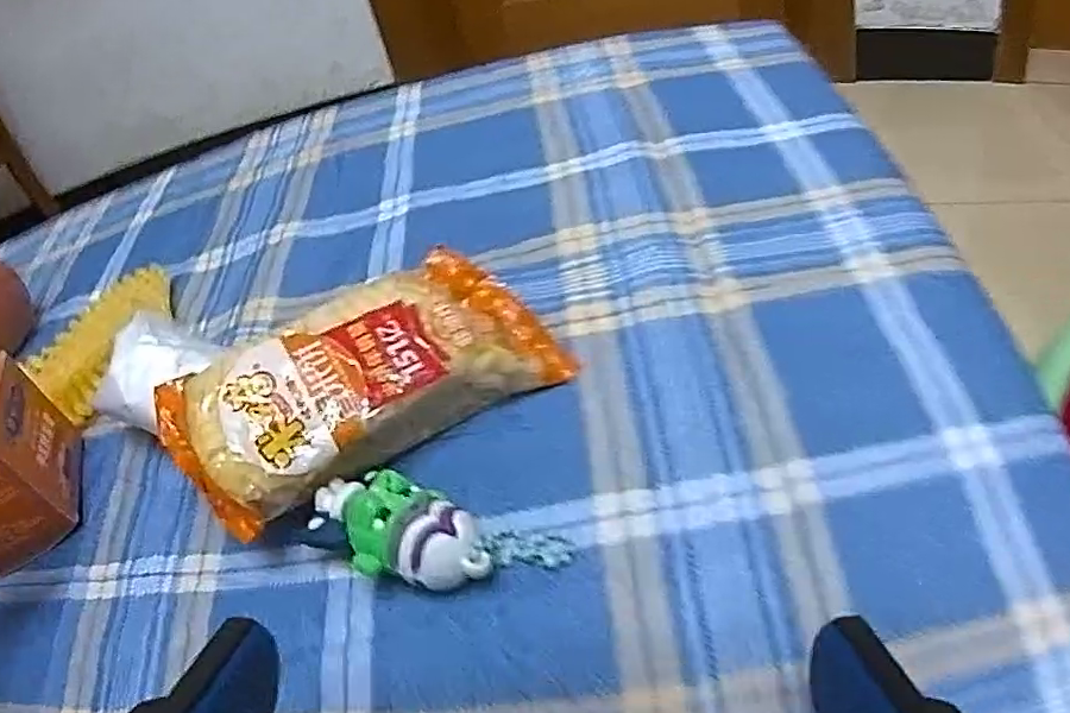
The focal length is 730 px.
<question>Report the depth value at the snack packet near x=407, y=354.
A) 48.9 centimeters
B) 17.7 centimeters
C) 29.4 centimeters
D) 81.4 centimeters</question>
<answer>B)</answer>
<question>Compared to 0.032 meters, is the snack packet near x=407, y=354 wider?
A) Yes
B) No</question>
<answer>A)</answer>
